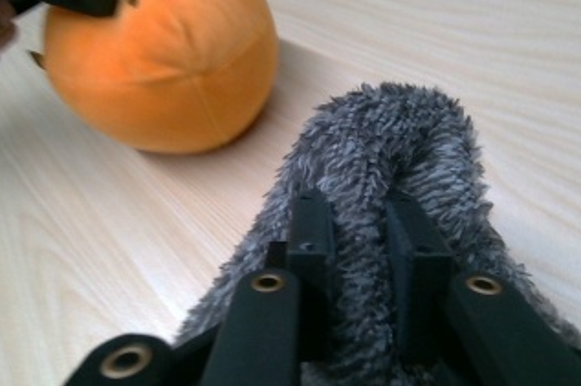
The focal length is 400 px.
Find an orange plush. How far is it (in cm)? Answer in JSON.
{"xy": [160, 72], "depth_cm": 18.8}
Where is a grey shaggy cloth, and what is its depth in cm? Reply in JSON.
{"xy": [387, 138], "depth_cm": 10.3}
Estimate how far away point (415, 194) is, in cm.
10.3
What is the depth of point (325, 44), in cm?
29.0
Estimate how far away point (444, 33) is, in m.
0.264
